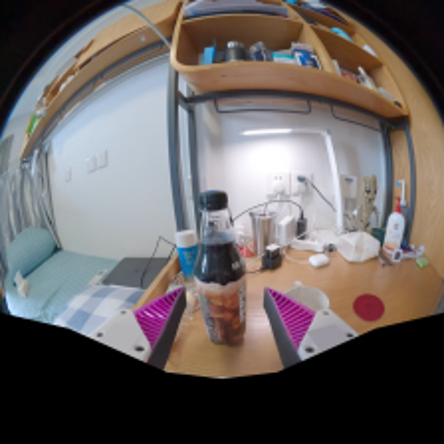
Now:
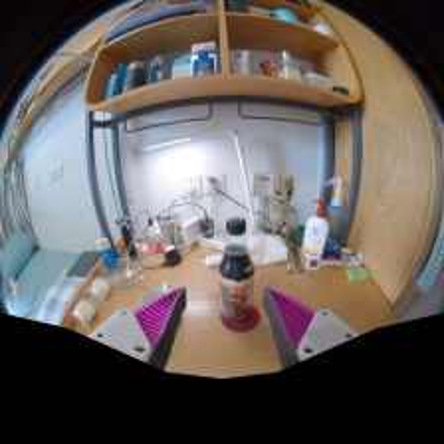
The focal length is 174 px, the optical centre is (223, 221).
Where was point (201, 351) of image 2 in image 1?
hidden
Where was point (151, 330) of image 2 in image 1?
on the gripper
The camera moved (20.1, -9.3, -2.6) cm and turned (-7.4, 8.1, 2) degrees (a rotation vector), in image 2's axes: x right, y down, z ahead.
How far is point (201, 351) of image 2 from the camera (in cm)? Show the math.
Same point in image 1: hidden, so can't triangulate
Estimated depth ~ 27.2 cm
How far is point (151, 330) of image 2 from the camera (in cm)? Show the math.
Same point in image 1: it moves with the camera, so can't triangulate
Estimated depth ~ 7.8 cm
